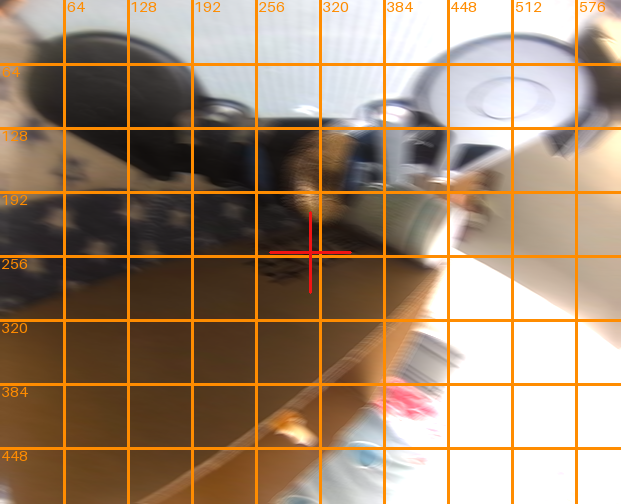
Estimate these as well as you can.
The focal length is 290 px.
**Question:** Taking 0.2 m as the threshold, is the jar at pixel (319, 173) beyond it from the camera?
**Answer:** No.

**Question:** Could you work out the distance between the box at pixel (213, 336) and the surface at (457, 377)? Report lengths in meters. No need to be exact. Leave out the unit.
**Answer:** 1.49

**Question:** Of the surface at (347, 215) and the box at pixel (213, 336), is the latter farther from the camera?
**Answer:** No.

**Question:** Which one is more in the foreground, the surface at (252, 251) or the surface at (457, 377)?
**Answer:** surface at (252, 251)

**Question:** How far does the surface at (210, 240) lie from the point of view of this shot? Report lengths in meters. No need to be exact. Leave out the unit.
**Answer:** 0.18

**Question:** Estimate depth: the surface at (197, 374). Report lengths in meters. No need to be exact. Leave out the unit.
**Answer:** 0.09

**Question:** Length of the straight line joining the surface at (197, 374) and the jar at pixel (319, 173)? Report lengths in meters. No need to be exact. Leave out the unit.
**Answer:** 0.10

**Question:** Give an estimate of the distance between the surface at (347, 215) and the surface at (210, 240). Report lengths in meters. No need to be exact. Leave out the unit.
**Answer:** 0.11

